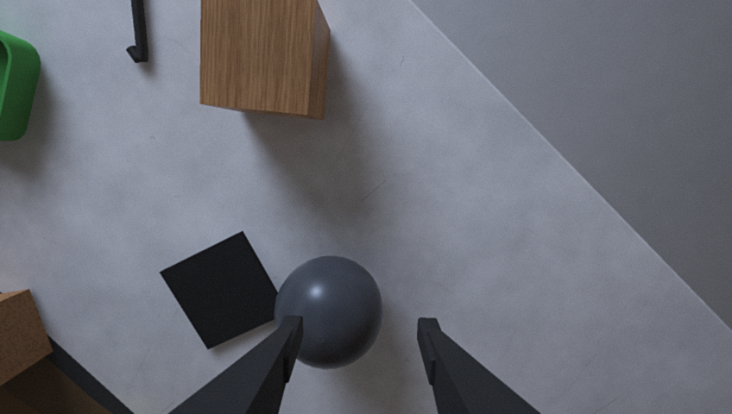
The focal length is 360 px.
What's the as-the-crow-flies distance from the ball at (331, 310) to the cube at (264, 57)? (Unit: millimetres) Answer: 132 mm or so.
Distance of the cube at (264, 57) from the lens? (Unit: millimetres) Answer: 174 mm from the camera.
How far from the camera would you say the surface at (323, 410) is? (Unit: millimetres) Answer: The depth is 274 mm.
